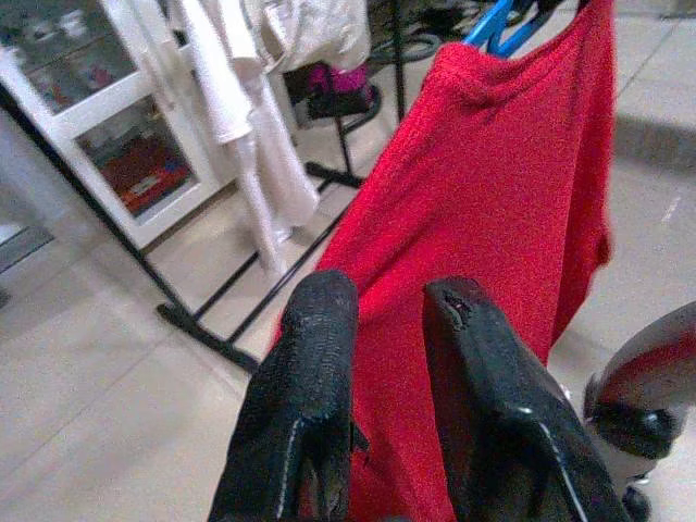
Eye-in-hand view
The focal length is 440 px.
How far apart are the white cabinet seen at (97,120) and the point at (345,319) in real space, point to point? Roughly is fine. ~118 centimetres
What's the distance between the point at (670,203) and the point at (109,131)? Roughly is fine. ~143 centimetres
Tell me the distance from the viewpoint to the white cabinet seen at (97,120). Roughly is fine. ~103 centimetres
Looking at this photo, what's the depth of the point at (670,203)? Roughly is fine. ~110 centimetres
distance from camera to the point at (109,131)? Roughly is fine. ~111 centimetres
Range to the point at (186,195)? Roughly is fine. ~130 centimetres
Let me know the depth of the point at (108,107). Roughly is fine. ~104 centimetres
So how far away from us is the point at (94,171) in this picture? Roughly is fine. ~106 centimetres
